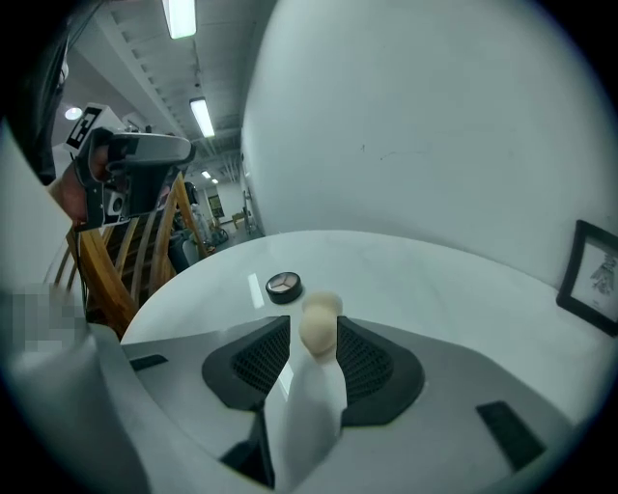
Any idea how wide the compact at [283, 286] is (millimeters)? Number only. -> 44
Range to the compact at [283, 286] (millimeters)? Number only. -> 181
